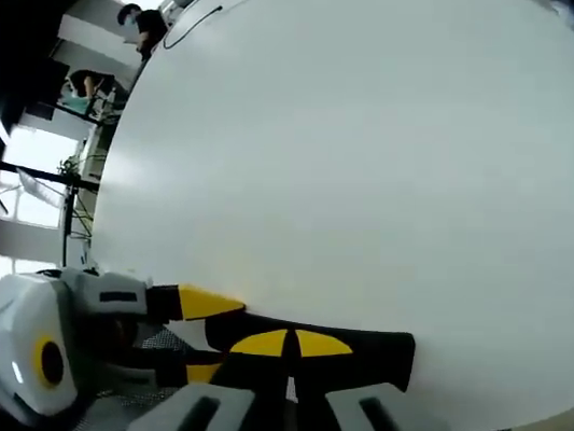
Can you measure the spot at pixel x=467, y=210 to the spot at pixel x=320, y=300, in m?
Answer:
0.103 meters
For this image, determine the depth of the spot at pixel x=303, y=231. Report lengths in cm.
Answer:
14.6 centimeters
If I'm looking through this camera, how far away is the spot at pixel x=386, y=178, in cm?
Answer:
12.5 centimeters
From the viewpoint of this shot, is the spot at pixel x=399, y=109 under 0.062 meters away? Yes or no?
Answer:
No
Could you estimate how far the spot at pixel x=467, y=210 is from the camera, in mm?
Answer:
96 millimeters
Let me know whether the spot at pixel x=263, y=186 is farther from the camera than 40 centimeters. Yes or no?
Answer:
No
